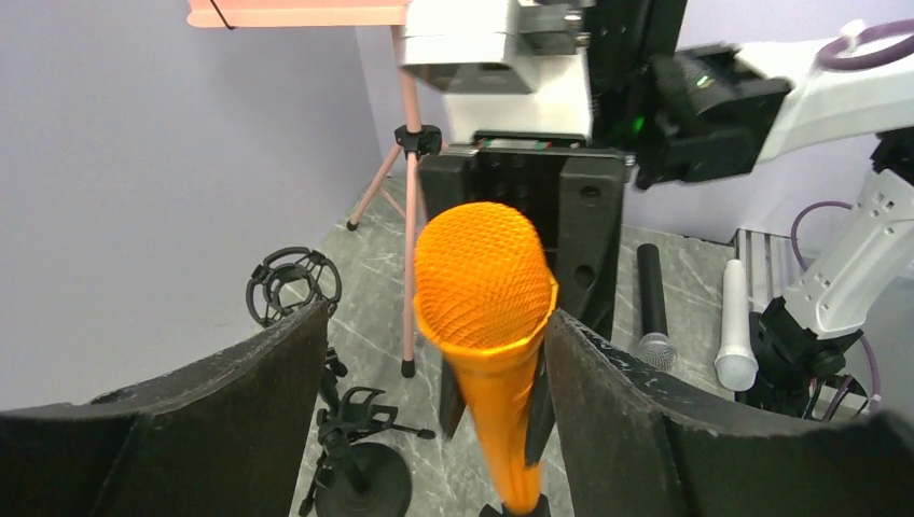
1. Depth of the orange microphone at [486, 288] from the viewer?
14.0 centimeters
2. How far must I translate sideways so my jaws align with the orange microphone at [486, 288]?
Right by 1.5 centimeters
